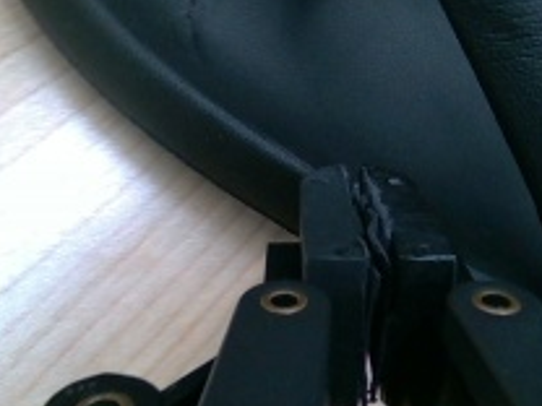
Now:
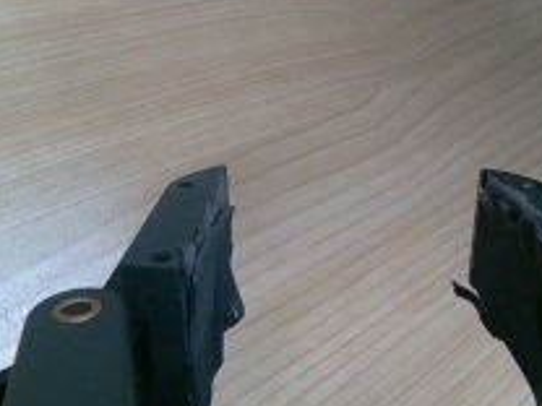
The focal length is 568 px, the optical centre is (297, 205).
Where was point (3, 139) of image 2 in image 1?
out of view
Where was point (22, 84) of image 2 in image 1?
out of view
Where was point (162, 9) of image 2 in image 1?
out of view
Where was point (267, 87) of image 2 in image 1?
out of view
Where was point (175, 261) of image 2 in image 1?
on the gripper
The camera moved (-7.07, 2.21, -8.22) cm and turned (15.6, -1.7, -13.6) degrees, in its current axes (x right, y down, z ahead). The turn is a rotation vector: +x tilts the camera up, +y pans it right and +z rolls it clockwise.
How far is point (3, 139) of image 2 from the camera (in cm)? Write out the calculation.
Match in image 1: out of view, so can't triangulate
Estimated depth ≈ 16.2 cm
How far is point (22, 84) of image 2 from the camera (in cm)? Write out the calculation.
Match in image 1: out of view, so can't triangulate
Estimated depth ≈ 17.0 cm
